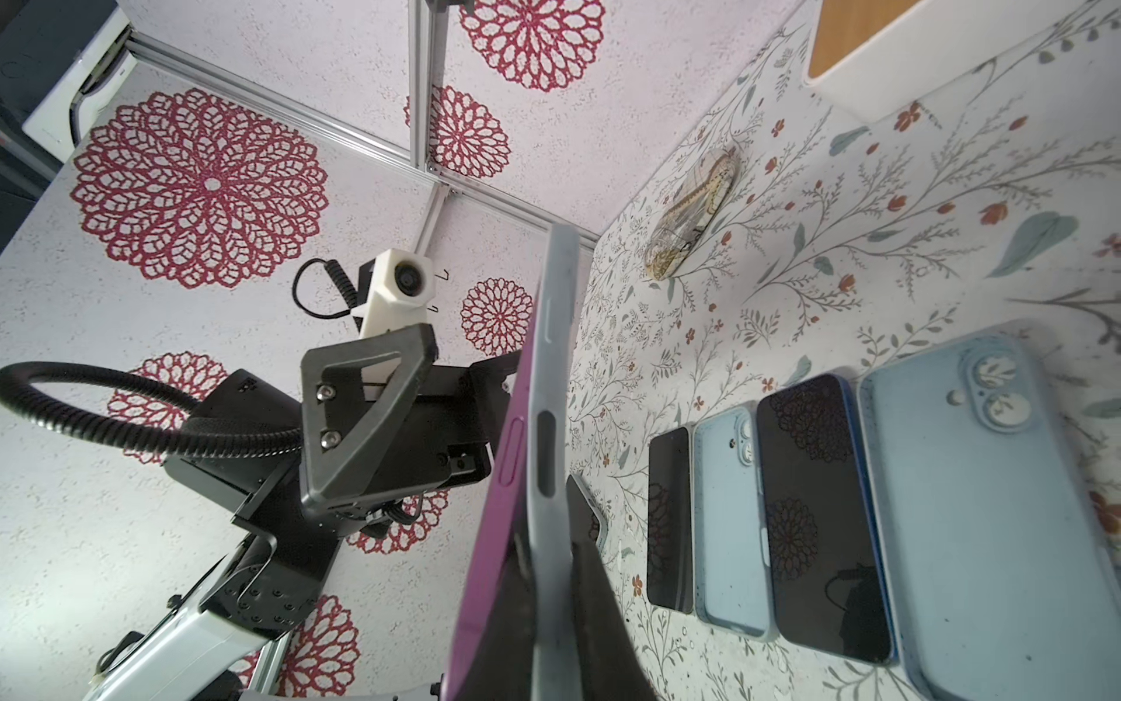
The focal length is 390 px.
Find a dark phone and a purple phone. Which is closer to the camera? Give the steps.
Dark phone: pixel (827, 582), depth: about 22.5 cm
Purple phone: pixel (504, 507), depth: about 9.7 cm
Depths: 9.7 < 22.5
Closer to the camera: purple phone
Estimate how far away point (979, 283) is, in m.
0.201
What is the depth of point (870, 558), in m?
0.208
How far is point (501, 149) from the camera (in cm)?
77.0
